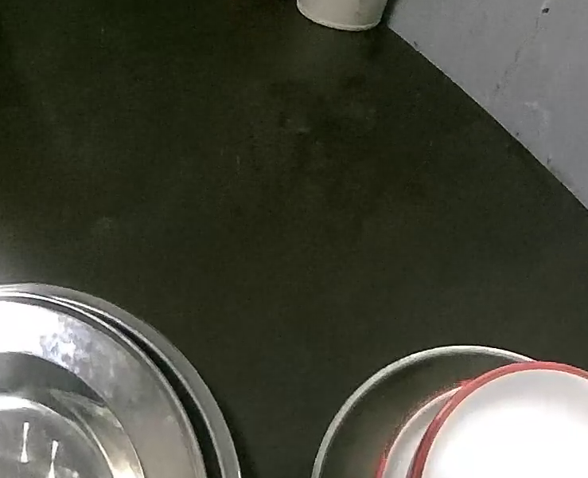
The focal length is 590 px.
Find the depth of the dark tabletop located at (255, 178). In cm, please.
31.4 cm, roughly.
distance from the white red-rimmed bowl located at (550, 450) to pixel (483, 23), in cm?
Best guess: 31.6 cm.
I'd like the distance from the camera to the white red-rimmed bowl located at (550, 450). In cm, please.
I'd estimate 15.9 cm.
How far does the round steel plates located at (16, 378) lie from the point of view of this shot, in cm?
About 20.2 cm.
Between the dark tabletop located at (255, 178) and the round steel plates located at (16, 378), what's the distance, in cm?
I'd say 16.0 cm.
